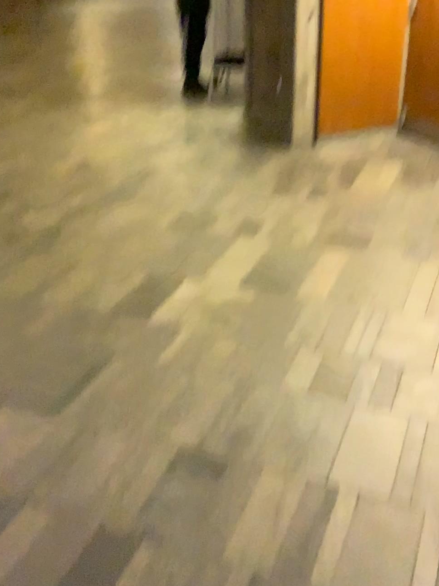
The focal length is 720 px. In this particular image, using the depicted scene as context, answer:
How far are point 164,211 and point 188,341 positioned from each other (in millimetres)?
1797

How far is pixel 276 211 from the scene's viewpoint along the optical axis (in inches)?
191

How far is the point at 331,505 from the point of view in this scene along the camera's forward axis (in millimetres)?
2331

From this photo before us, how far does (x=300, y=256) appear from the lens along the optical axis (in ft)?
13.7

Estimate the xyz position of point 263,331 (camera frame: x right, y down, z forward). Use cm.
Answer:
(20, 18, 340)

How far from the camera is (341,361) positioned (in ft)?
10.3

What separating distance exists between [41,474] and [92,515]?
29 centimetres

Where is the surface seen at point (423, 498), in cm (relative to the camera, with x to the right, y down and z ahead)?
(66, 66, 235)

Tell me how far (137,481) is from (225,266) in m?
1.81

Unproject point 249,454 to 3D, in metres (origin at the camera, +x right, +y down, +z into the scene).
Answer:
(0.11, 0.57, 2.58)

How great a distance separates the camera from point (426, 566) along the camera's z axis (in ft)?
6.89

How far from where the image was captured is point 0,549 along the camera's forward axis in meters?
2.19

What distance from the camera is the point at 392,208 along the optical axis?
16.1ft

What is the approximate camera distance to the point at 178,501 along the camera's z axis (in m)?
2.36

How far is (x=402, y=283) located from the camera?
3.85 m

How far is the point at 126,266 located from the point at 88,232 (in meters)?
0.66

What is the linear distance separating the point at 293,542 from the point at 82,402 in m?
1.09
